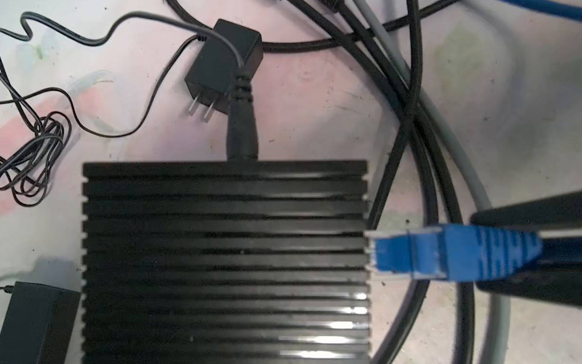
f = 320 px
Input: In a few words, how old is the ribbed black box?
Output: Can't tell from the photo.
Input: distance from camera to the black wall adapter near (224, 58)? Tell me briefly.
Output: Its depth is about 22.3 cm.
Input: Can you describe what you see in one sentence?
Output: A black ribbed box sits on a pale, stained surface among cables and adapters, with a blue cable connector held by dark gripper fingers at its right side.
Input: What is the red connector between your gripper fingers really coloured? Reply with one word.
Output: Blue
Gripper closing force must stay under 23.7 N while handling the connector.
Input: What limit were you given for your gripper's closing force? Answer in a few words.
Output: Under 23.7 N.
